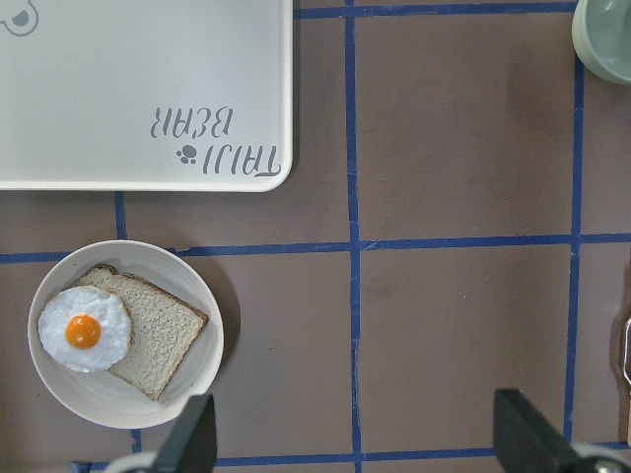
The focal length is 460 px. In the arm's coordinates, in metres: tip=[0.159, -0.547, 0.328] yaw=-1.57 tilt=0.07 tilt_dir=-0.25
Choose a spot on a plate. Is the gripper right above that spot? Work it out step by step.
Plate: pixel (102, 398)
Where the gripper would land: (324, 277)
Error right in the image ≈ -0.240 m
Error up in the image ≈ -0.124 m
Image right, in the arm's axes = (cos(yaw), sin(yaw)) = (cos(-1.57), sin(-1.57)) = (0.001, -1.000)
Image up, in the arm's axes = (-sin(yaw), cos(yaw)) = (1.000, 0.001)
Move = error right × image right + error up × image up = -0.240 × (0.001, -1.000) + (-0.124) × (1.000, 0.001) = (-0.124, 0.240) m
Target = tip + move = (0.159, -0.547) + (-0.124, 0.240) = (0.035, -0.307) m
Length of the move = √((-0.124)² + 0.240²) = 0.270 m
Lined up (within 0.02 m)? 0.270 ≥ 0.02, so no
